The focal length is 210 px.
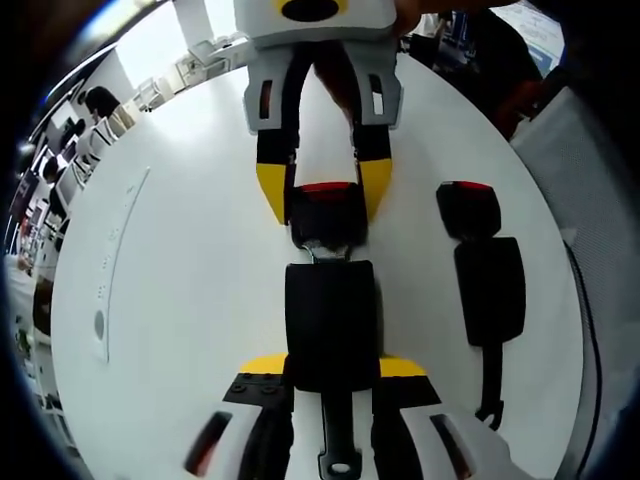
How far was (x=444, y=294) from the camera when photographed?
0.446 ft

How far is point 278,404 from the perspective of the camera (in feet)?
0.20

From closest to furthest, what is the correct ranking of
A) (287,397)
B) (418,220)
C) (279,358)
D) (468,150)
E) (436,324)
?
1. (287,397)
2. (279,358)
3. (436,324)
4. (418,220)
5. (468,150)

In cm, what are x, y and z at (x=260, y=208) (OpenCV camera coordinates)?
(-6.0, -3.9, 17.2)

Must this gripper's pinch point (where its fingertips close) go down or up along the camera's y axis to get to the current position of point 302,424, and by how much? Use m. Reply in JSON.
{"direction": "down", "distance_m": 0.055}

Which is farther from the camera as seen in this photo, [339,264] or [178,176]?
[178,176]

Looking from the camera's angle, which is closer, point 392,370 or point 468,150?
point 392,370

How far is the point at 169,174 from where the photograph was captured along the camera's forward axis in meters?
0.21

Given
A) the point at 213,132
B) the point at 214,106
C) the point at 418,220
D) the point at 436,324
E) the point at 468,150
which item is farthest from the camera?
the point at 214,106

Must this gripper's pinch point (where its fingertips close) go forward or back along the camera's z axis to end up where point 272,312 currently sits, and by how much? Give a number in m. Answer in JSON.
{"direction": "forward", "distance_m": 0.023}

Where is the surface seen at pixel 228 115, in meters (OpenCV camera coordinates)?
(-0.160, -0.217, 0.250)

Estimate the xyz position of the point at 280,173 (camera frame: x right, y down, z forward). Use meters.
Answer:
(-0.033, -0.053, 0.128)

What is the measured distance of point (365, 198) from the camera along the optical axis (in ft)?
0.45

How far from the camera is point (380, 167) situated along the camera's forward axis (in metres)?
0.12

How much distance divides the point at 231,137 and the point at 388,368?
289 mm

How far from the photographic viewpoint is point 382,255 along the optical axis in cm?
15.0

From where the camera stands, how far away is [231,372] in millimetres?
122

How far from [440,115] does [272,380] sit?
34.2 centimetres

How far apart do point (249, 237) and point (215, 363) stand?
0.10 m

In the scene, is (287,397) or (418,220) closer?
(287,397)

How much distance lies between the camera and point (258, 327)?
0.442 feet

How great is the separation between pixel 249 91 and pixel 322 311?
0.15m

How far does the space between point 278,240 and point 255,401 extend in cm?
11.8

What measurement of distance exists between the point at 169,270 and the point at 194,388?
107mm

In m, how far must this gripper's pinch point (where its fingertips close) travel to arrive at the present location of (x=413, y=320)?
0.06

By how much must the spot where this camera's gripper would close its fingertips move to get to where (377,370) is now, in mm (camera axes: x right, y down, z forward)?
(19, -3, -27)

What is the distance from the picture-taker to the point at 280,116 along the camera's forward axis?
111 mm
